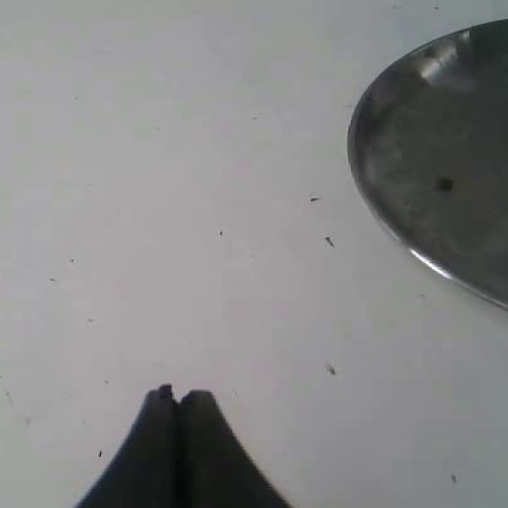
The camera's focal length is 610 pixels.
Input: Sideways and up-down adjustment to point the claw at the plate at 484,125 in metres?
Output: 0.167m to the right, 0.029m up
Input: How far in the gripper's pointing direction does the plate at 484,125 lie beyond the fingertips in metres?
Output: 0.238m
